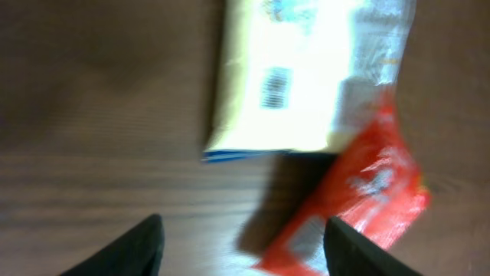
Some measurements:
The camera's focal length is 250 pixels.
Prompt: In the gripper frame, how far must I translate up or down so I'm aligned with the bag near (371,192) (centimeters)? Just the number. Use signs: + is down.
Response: 3.3

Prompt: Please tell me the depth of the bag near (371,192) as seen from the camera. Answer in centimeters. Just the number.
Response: 16.8

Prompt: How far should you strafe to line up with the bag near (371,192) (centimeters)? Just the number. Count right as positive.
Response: 8.7

